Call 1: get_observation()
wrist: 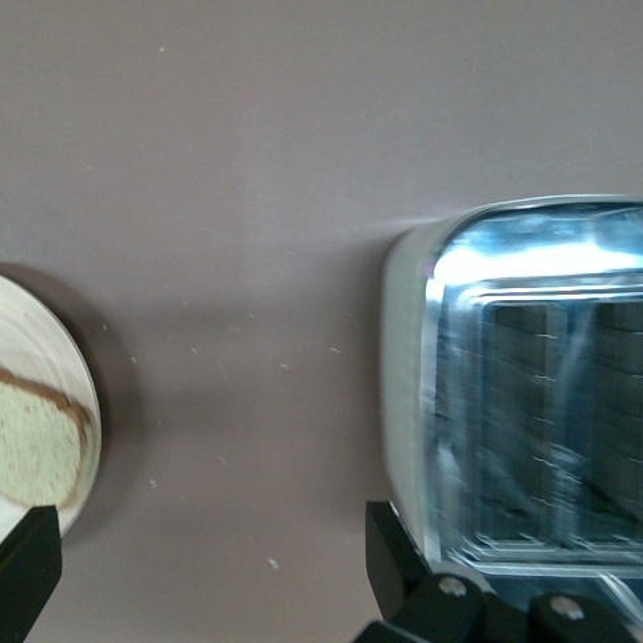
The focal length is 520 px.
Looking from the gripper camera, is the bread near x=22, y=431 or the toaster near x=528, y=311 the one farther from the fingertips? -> The bread
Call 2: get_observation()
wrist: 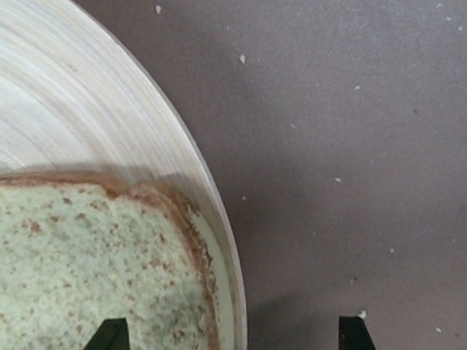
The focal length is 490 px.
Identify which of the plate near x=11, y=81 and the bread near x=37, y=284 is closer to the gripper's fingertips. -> The bread
